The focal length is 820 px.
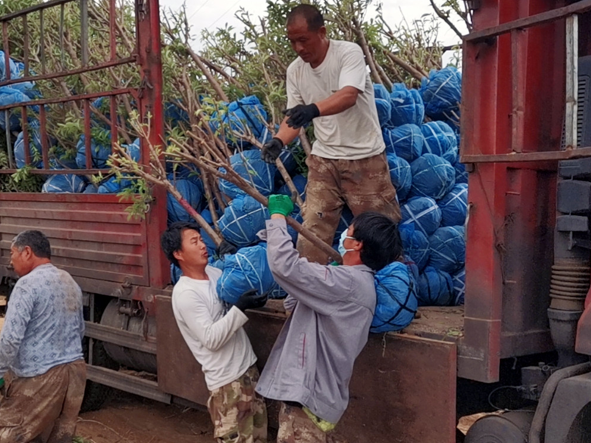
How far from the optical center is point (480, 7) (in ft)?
10.3

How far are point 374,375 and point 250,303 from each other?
2.54 ft

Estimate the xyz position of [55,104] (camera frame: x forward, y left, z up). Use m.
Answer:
(5.68, 1.70, 0.83)

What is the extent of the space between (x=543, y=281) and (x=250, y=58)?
2803mm

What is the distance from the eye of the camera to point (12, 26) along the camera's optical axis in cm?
646

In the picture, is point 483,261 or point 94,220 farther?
point 94,220

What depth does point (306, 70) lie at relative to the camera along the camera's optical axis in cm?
412

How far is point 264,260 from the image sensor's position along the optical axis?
152 inches

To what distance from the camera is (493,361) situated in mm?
3045

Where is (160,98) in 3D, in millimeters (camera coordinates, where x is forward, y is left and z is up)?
(4689, 785, 716)

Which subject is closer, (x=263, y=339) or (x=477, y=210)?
(x=477, y=210)

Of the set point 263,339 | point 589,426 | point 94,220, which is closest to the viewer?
point 589,426

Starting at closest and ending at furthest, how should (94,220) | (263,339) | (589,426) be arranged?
(589,426) < (263,339) < (94,220)

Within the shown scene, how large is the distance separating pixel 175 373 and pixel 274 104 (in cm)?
165

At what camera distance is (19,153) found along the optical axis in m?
5.78

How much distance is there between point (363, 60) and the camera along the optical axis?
3.88 meters

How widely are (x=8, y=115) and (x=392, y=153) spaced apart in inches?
122

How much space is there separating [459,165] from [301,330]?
5.49ft

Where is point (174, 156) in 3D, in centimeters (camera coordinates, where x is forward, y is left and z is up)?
(458, 68, 37)

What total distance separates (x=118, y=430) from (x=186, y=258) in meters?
2.15

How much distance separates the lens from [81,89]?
5.76m

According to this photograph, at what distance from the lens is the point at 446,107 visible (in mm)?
4862

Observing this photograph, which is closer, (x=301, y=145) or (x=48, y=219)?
(x=301, y=145)
